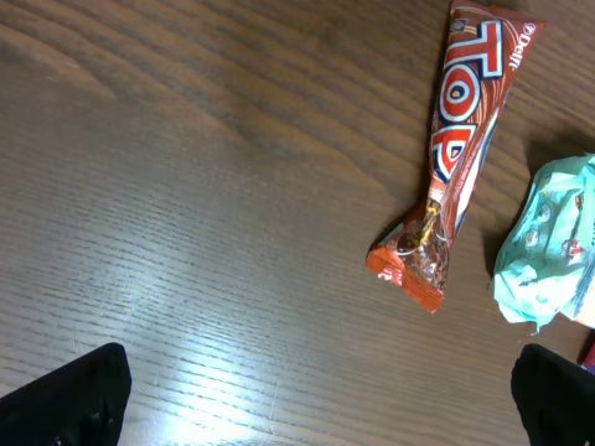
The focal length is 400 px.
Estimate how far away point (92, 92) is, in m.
0.212
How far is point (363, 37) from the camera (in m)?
0.231
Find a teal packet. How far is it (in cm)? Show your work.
Pixel: (547, 253)
Opposite edges: (515, 323), (594, 154)
Size in pixels = sqrt((594 - 515)^2 + (323 - 154)^2) = 187 px
True size ≈ 11.3 cm
Distance from the camera = focal length * true size / size in pixels = 400 * 11.3 / 187 = 24.2 cm
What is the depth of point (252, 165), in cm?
23.5
